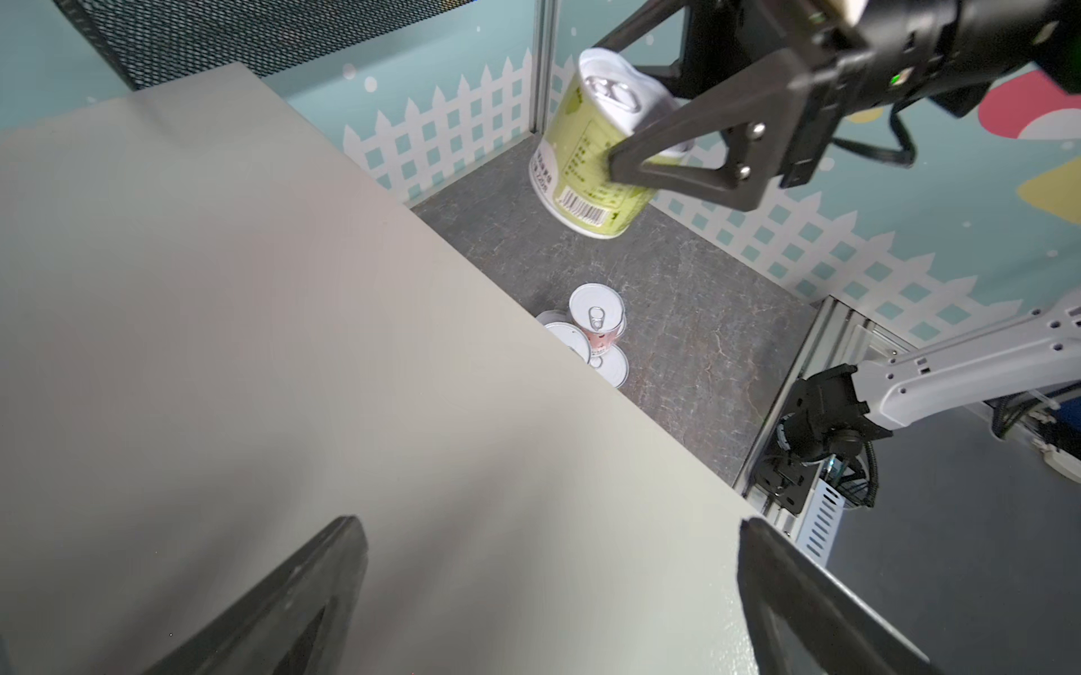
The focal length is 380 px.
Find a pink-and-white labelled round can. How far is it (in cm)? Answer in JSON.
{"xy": [598, 313], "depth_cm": 49.8}
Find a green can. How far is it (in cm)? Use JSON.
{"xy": [613, 97], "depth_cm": 18.8}
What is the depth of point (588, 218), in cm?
21.7
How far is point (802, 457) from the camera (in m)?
0.53
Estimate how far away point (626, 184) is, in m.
0.19
